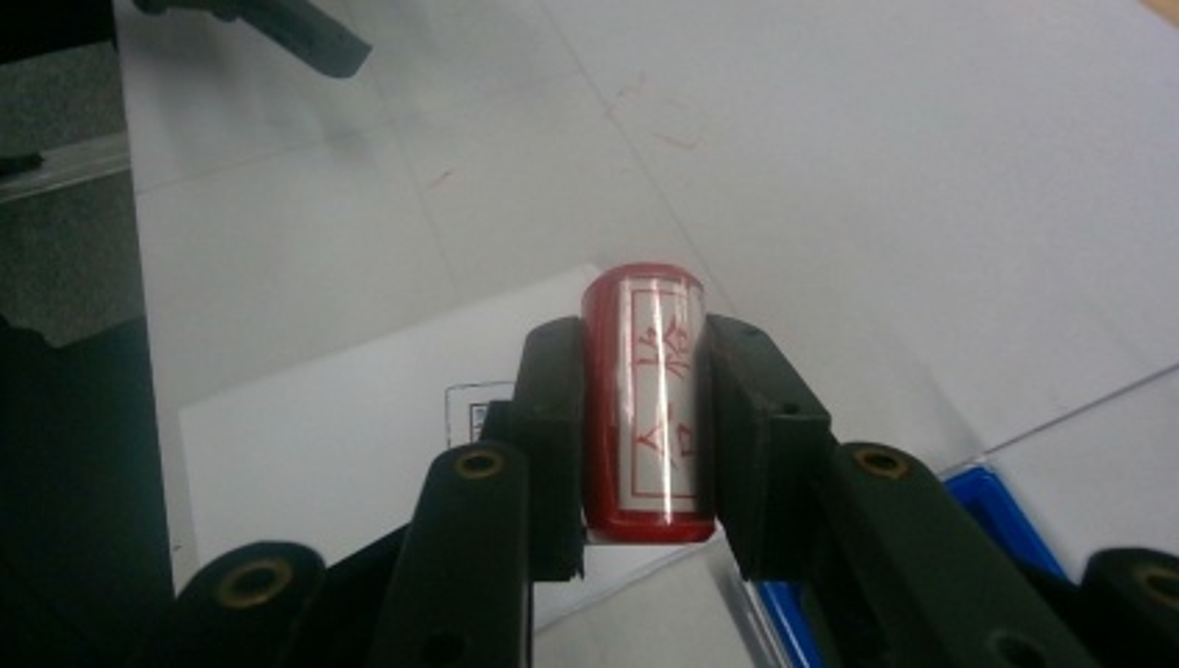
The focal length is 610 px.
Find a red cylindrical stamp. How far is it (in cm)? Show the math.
Location: (649, 438)
Opposite edges: (645, 265), (649, 541)
Size in pixels = √((649 − 645)² + (541 − 265)²) = 276 px
Real size ≈ 4.3 cm
Depth = focal length × real size / size in pixels = 610 × 4.3 / 276 = 9.5 cm
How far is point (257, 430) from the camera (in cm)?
19.5
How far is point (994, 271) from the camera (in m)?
0.24
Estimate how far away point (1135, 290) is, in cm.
23.4
